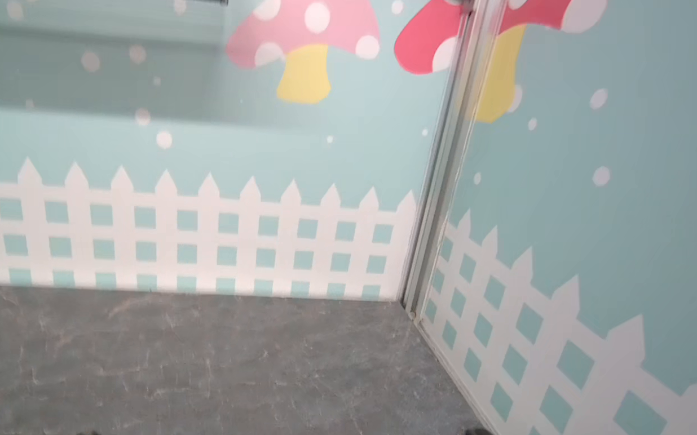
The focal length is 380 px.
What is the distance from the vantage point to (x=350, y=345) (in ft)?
1.579

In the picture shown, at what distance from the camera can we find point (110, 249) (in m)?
0.508

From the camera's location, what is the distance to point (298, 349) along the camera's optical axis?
452mm

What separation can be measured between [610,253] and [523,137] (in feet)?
0.518

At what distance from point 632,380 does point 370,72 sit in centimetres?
41.5

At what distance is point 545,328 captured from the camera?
41.6cm

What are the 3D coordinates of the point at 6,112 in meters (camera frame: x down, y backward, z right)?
(-0.127, -0.425, -0.439)

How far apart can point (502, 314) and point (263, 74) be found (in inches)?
16.06

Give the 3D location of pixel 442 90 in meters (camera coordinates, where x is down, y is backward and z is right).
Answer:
(-0.166, -0.574, 0.125)

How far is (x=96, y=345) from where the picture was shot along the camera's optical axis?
37.9cm

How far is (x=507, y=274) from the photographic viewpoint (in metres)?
0.472

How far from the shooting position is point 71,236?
488mm

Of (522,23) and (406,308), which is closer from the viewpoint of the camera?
(522,23)

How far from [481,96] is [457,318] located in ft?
0.926

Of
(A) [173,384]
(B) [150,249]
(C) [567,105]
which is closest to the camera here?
(A) [173,384]

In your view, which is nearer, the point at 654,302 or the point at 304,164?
the point at 654,302

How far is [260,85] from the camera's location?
50.4 centimetres

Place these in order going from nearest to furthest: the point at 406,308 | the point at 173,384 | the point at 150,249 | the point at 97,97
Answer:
the point at 173,384 → the point at 97,97 → the point at 150,249 → the point at 406,308

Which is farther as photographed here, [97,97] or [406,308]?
[406,308]

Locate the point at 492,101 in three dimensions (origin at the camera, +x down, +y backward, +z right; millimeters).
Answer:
(-134, -520, 172)

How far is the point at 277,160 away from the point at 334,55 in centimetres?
14.9

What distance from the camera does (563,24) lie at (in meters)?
0.425

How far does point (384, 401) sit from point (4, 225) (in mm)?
551
